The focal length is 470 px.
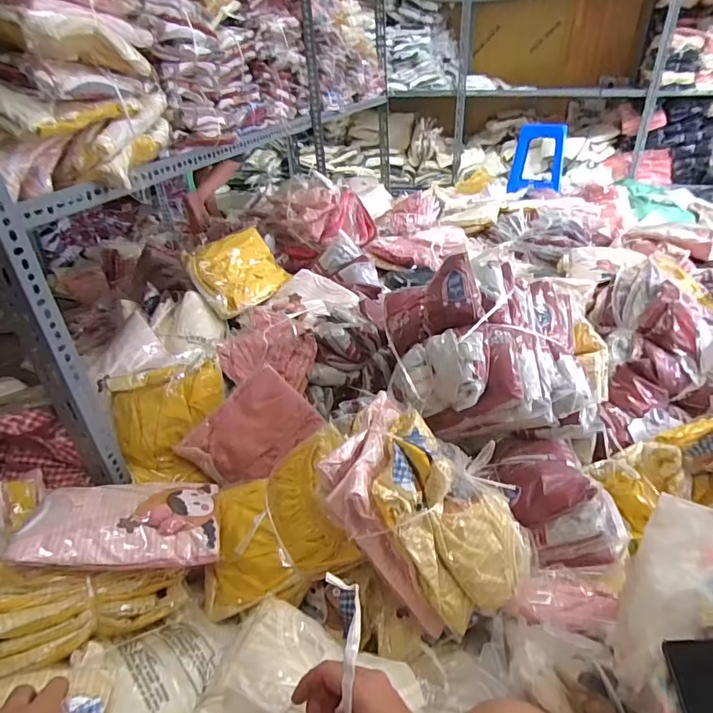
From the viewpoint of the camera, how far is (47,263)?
7.859 ft

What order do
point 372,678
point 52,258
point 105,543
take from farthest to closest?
point 52,258 > point 105,543 > point 372,678

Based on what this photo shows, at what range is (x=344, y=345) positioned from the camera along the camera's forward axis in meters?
1.035

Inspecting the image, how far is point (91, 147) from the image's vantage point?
72.6cm

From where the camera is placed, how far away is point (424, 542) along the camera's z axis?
0.624 m

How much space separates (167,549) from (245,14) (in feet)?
4.296

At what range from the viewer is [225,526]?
0.755 m

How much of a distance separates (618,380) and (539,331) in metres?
0.244

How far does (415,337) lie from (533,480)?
0.330 meters

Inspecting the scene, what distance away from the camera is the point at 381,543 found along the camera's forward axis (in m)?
0.639

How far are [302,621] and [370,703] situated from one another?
19.3 cm

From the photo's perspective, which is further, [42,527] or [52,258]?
[52,258]

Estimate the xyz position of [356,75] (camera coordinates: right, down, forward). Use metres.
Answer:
(-0.002, -1.215, 2.026)

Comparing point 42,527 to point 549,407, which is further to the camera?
point 549,407

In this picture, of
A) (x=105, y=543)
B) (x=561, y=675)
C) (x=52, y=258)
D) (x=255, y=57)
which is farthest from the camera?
(x=52, y=258)

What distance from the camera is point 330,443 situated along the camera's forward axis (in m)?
0.775

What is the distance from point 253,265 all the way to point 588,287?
89.1 cm

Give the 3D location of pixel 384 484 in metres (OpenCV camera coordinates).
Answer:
(0.038, 0.174, 0.639)

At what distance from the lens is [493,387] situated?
31.18 inches

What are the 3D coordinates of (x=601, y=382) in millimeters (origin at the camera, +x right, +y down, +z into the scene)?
(512, 54, 982)

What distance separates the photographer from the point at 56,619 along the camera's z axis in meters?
0.601

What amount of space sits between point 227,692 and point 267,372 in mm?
530

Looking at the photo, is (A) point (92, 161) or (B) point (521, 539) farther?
(A) point (92, 161)
